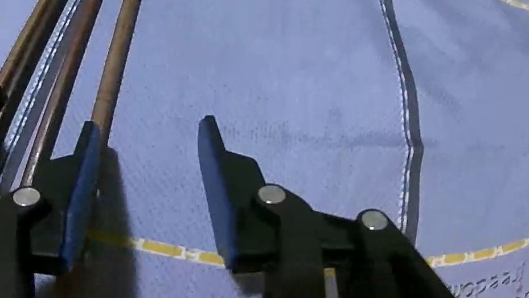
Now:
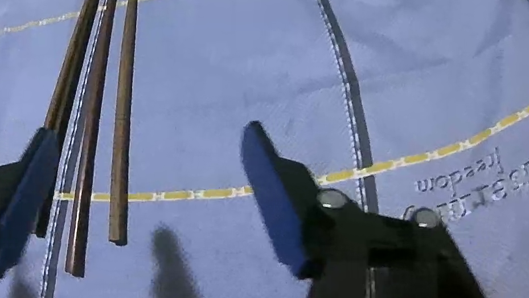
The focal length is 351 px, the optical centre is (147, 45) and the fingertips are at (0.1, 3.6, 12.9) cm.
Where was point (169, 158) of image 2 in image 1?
[160, 189]
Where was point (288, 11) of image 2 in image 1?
[350, 24]
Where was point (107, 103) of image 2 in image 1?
[85, 75]
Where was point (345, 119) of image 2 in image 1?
[398, 194]
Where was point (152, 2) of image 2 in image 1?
out of view
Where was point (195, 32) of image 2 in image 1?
[227, 12]
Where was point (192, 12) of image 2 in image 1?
out of view
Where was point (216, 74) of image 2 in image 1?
[246, 81]
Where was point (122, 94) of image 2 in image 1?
[112, 65]
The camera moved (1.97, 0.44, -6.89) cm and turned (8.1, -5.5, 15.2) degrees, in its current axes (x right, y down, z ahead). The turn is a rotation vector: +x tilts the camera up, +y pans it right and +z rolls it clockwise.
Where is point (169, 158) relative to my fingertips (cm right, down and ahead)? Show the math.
Match in image 1: (160, 189)
Lens distortion: small
Without the rotation = (160, 189) rotated by (-8.1, 5.5, -15.2) degrees = (243, 239)
Disparity in y = 239 - 158 = 81 px
Pixels from centre = 239 - 45 = 194 px
Depth = (focal length · move down - pixels from centre · move ahead) / disparity = (351 · 0.44 - 194 · (-6.89)) / 81 = (154.44 - (-1336.66)) / 81 = 1491.1 / 81 = 18.4 cm
Right of the camera ≈ 1.1 cm
Down from the camera ≈ 6.1 cm
Offset = (right, down, depth) - fingertips = (1.1, 6.1, 18.4) - (0.1, 3.6, 12.9) = (1.0, 2.5, 5.5) cm
Between the fingers? no
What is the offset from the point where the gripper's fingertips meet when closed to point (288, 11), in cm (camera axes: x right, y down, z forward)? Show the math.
Match in image 1: (350, 24)
Lens distortion: too large to triangulate
Depth by eye ≈ 21.0 cm
Right of the camera ≈ 9.0 cm
Down from the camera ≈ -2.2 cm
Offset = (right, down, depth) - fingertips = (9.0, -2.2, 21.0) - (0.1, 3.6, 12.9) = (8.9, -5.8, 8.1) cm
Between the fingers? no
